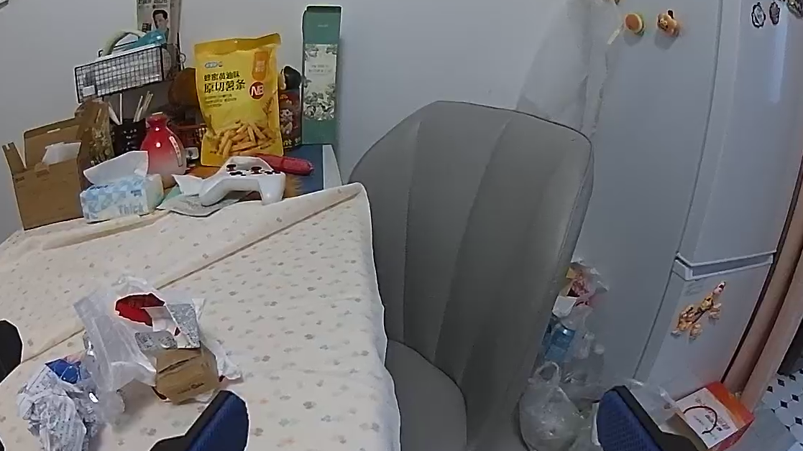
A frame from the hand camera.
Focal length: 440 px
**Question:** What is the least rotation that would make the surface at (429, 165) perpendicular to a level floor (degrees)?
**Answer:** 24

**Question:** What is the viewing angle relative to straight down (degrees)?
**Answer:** 66

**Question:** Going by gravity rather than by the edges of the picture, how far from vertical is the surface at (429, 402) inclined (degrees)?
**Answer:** 89

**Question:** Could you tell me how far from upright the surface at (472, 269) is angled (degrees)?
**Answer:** 14

